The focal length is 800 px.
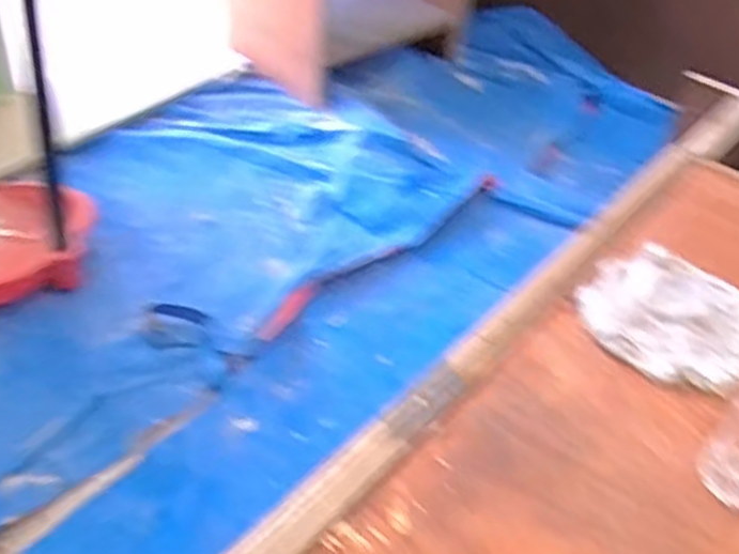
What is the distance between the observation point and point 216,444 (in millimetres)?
1012

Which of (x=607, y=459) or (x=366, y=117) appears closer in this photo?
(x=607, y=459)

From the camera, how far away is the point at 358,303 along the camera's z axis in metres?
1.23

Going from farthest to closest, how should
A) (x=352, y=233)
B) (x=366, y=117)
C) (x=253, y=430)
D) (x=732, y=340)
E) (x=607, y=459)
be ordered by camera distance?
(x=366, y=117) > (x=352, y=233) > (x=253, y=430) > (x=732, y=340) > (x=607, y=459)

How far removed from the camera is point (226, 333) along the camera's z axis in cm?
112.9

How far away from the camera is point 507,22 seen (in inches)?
70.76

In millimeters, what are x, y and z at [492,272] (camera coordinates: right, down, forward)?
(200, -8, 1292)

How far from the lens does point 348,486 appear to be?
0.59m

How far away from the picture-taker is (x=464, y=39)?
5.933ft

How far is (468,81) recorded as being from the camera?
69.34 inches

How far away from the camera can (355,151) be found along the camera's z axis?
144.9 centimetres

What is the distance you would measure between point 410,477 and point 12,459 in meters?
0.59

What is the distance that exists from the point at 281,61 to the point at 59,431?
88.5 cm

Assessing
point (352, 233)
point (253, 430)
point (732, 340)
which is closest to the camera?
point (732, 340)

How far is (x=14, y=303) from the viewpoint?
116.1 centimetres

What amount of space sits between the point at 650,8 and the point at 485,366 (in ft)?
4.38

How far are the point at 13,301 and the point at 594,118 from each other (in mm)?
1140

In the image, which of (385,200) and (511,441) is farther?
(385,200)

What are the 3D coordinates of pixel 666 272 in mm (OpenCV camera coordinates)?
(290, -5, 767)

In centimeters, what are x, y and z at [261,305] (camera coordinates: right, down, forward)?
(-16.1, 4.2, 120.7)

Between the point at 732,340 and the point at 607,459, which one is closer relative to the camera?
the point at 607,459

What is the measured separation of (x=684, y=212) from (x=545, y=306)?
253 mm

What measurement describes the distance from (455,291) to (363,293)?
145 mm
